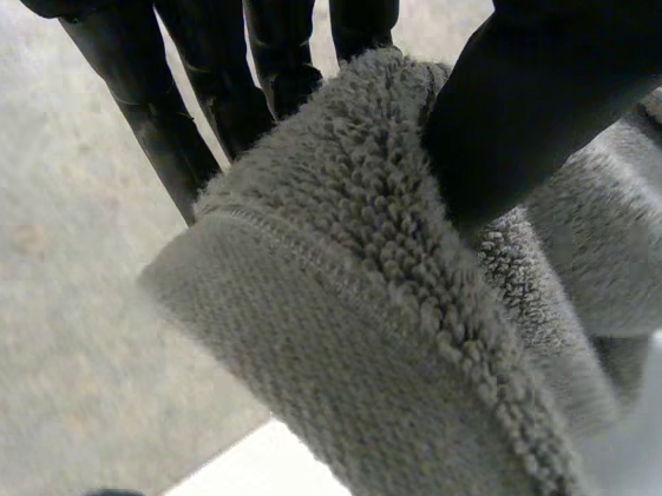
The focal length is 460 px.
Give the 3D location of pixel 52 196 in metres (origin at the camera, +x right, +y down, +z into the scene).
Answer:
(-0.377, -0.070, 0.636)

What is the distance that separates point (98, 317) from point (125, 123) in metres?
0.280

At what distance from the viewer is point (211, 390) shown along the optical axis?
27.78 inches

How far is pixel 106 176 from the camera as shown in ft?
2.177

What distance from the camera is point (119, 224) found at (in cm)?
66.7

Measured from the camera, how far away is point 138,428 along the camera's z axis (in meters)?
0.663

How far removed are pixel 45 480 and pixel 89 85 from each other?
1.766ft

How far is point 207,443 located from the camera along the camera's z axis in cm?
69.9

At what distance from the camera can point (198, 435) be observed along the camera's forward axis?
695mm

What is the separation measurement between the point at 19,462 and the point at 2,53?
1.757 ft

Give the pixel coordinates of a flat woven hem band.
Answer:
[322,350]

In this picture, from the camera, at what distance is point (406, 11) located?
884 millimetres

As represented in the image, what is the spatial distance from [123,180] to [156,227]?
3.17 inches

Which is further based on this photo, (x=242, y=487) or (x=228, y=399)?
(x=228, y=399)

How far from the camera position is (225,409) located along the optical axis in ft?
2.339

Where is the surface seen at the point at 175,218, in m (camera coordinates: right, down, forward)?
(-0.232, -0.044, 0.698)
